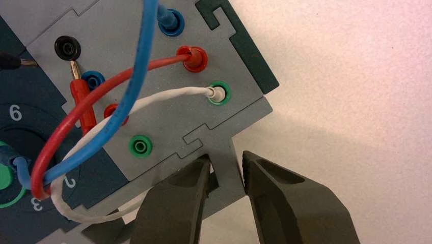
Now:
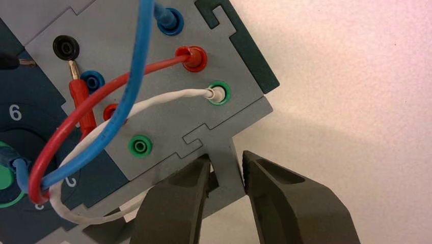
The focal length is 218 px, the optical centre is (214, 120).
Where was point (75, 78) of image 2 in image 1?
[76, 78]
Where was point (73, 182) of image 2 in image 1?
[72, 183]
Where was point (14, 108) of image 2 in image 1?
[14, 108]
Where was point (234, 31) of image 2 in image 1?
[234, 32]
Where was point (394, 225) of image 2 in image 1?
[394, 228]
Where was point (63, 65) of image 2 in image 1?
[65, 65]
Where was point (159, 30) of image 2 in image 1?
[160, 30]
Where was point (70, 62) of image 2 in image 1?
[71, 62]
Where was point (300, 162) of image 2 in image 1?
[299, 164]
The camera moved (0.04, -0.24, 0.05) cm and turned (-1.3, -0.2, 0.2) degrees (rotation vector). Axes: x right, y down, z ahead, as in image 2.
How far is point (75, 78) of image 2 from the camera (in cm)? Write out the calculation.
Same point in image 1: (76, 78)
Lens distortion: small
With the camera's turn undone = (76, 78) rotated by (1.3, 0.2, -0.2) degrees = (76, 73)
Parallax in y = 73 − 78 = -5 px, too small to triangulate
Depth by eye ≈ 12.0 cm
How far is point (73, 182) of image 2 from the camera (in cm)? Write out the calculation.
Same point in image 1: (72, 183)
Lens distortion: small
With the camera's turn undone = (72, 183) rotated by (1.3, 0.2, -0.2) degrees = (74, 178)
Parallax in y = 178 − 182 = -4 px, too small to triangulate
Depth by eye ≈ 14.1 cm
